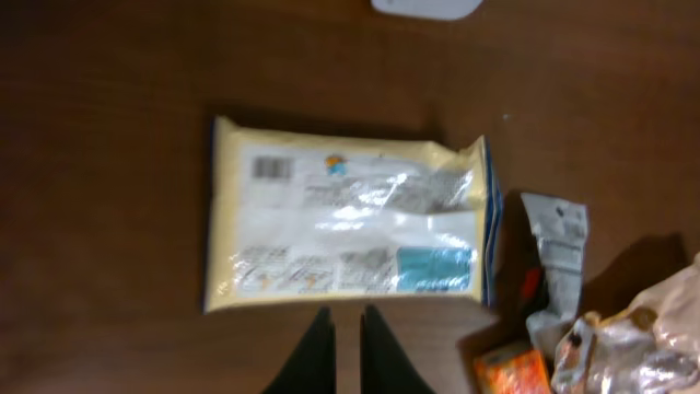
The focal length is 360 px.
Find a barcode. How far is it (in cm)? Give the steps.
Location: (270, 167)
Edges: (253, 167), (291, 169)
Apparent size = √((291 − 253)² + (169 − 167)²) = 38 px
True size ≈ 2.6 cm
Distance = focal length × true size / apparent size = 360 × 2.6 / 38 = 24.6 cm
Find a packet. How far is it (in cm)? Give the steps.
Location: (353, 217)
Edges: (212, 214), (496, 229)
Apparent size = √((496 − 212)² + (229 − 214)²) = 284 px
True size ≈ 21.6 cm
Distance = focal length × true size / apparent size = 360 × 21.6 / 284 = 27.4 cm
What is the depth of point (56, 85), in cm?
24.0
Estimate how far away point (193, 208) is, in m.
0.261
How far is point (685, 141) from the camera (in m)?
0.369
